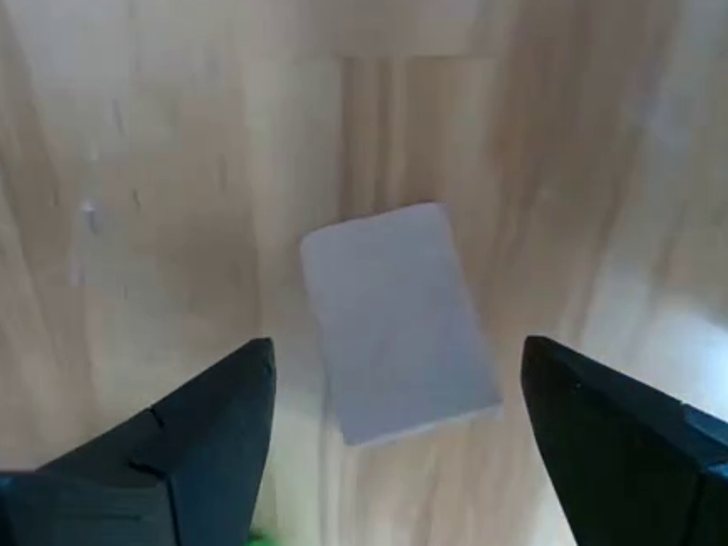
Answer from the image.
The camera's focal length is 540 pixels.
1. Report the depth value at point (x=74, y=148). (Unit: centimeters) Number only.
9.5
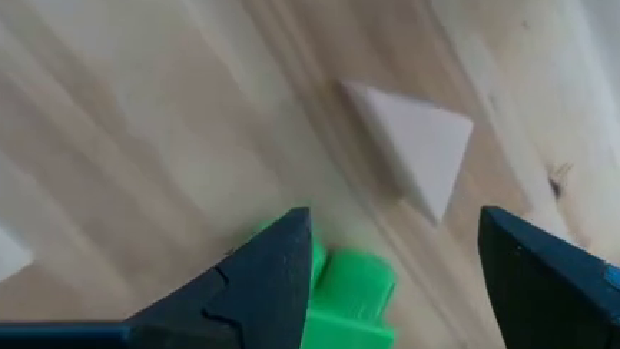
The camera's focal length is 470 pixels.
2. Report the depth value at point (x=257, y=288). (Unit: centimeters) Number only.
7.0
